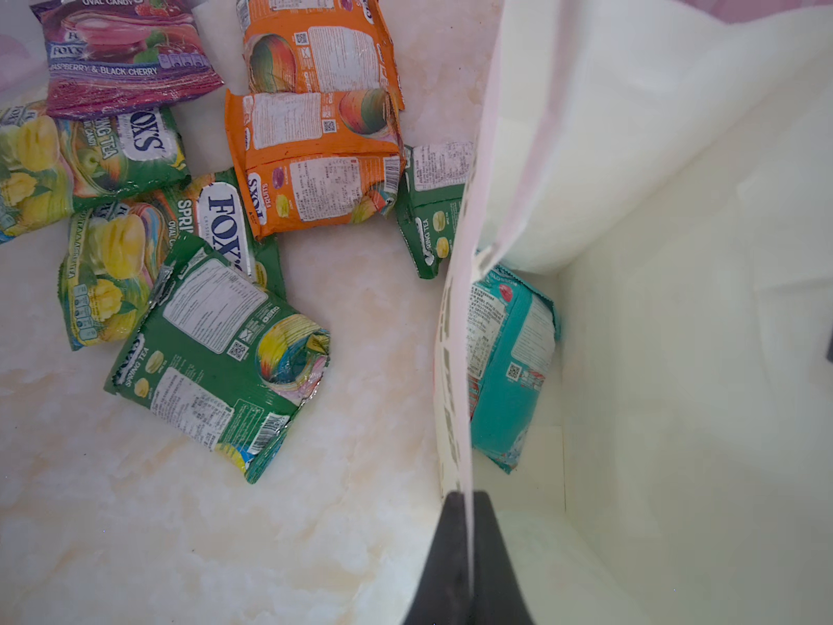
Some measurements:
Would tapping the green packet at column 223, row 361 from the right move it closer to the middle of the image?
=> no
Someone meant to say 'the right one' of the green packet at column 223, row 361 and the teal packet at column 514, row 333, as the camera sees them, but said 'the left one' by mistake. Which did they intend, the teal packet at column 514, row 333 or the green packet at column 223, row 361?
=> the teal packet
